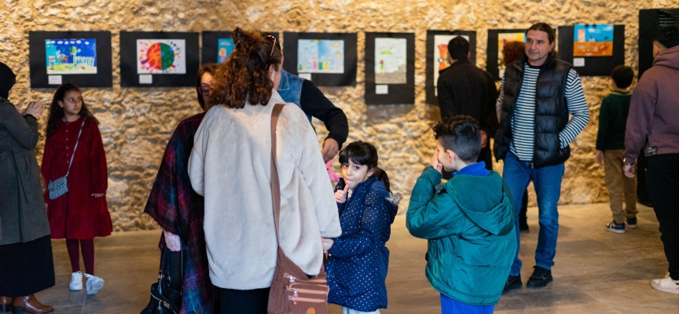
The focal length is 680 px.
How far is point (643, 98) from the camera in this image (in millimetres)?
4754

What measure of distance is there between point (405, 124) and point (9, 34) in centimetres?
410

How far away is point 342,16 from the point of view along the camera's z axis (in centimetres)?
726

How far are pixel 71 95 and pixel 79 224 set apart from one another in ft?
3.10

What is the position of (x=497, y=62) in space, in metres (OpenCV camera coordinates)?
(1.76, -1.06, 7.59)

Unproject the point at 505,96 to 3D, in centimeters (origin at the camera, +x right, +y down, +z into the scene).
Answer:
(121, -44, 495)

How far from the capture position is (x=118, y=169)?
6898 millimetres

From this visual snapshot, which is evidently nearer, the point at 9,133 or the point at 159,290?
the point at 159,290

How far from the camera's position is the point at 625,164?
193 inches

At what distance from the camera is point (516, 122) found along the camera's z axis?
191 inches

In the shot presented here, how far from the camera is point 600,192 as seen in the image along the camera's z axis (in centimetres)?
809

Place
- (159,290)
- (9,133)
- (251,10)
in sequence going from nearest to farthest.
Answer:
(159,290) → (9,133) → (251,10)

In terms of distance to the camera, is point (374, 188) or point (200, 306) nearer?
point (200, 306)

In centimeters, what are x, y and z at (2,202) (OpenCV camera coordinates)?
(-214, 29, 432)

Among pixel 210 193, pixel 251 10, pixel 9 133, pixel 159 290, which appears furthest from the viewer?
pixel 251 10

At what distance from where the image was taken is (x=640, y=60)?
7.83m

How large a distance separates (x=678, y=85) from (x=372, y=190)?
2.60 metres

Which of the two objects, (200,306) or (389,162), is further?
(389,162)

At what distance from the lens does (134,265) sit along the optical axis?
573cm

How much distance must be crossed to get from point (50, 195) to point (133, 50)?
220 cm

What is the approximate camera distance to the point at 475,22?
7551mm

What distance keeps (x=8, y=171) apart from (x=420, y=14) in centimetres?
460

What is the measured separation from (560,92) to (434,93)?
281cm
